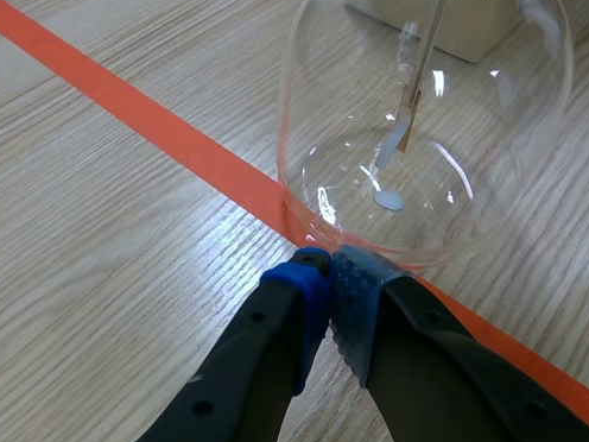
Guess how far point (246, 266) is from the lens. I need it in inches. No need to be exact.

About 7 in

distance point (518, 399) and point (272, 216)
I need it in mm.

About 130 mm

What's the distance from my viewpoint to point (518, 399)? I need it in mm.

About 80 mm

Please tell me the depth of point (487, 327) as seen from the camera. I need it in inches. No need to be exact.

About 7 in

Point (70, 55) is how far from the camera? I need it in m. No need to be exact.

About 0.26 m

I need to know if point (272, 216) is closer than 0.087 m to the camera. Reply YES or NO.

NO

